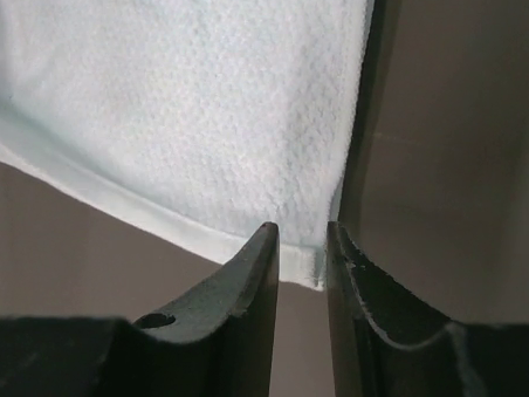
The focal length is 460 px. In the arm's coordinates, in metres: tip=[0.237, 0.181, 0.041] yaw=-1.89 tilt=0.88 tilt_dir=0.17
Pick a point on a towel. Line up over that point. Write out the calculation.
Towel: at (177, 29)
Where the gripper would land: (341, 213)
Error right in the picture: about -0.076 m
Error up in the picture: about 0.073 m
Picture right, in the arm's axes = (cos(yaw), sin(yaw)) = (cos(-1.89), sin(-1.89)) = (-0.314, -0.949)
Picture up, in the arm's axes = (-sin(yaw), cos(yaw)) = (0.949, -0.314)
Move = error right * picture right + error up * picture up = -0.076 * (-0.314, -0.949) + 0.073 * (0.949, -0.314) = (0.093, 0.049) m
Goal = tip + move = (0.237, 0.181) + (0.093, 0.049) = (0.330, 0.230) m
Length of the move = sqrt(0.093^2 + 0.049^2) = 0.105 m
Already lined up (within 0.02 m)? 0.105 >= 0.02, so no
